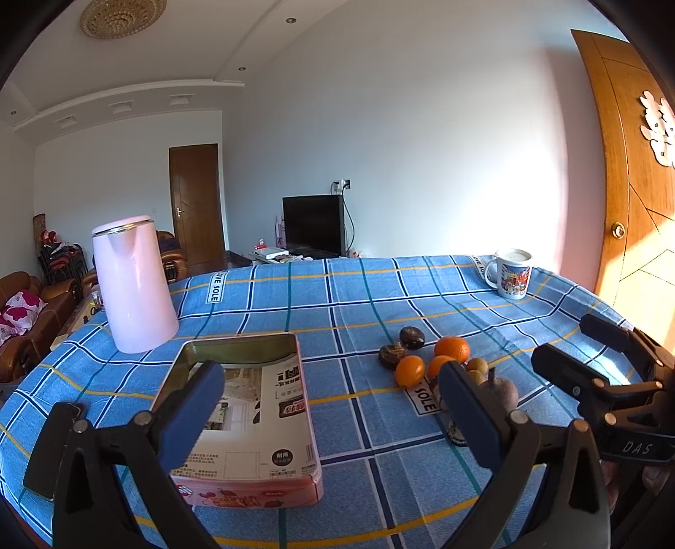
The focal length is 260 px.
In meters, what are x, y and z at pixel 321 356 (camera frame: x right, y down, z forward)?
(-0.012, 0.091, 0.341)

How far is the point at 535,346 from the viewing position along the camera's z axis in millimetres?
303

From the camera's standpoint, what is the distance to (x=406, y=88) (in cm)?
118.5

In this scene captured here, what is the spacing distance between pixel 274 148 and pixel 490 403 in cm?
294.1

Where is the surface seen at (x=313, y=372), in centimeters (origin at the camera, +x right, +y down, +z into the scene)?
(-2.1, 10.4, 31.1)

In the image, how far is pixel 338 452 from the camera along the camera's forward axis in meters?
0.195

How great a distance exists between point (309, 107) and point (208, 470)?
2478 millimetres

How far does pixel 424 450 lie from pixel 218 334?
0.350 m

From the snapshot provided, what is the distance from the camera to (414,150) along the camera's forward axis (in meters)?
1.316

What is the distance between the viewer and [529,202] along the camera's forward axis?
90.3cm

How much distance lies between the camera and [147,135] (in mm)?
2809

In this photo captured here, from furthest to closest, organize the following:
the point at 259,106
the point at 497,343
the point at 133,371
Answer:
the point at 259,106, the point at 497,343, the point at 133,371

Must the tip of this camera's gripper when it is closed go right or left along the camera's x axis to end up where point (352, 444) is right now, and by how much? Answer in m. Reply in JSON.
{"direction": "right", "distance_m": 0.020}

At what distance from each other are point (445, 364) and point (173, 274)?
11.226 ft

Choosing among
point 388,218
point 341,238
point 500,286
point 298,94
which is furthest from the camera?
point 298,94

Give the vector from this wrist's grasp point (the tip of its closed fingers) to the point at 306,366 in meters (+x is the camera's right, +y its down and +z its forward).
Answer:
(-0.031, 0.065, 0.190)

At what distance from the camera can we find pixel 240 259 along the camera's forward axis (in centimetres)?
394.1

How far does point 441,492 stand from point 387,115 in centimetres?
179.3

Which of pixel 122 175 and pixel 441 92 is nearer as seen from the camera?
pixel 441 92

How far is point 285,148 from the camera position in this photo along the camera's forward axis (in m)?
2.323

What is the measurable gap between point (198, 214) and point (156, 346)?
426.5 cm

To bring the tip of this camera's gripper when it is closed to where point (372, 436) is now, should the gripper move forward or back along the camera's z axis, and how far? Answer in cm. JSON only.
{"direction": "forward", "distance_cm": 7.9}

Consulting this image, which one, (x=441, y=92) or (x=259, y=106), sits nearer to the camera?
(x=441, y=92)

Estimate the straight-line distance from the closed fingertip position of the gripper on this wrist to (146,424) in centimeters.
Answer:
9.3

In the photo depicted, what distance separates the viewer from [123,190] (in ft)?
9.268

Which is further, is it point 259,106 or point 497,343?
point 259,106

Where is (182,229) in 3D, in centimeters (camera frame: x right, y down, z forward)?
(-248.9, -100.2, 375.9)
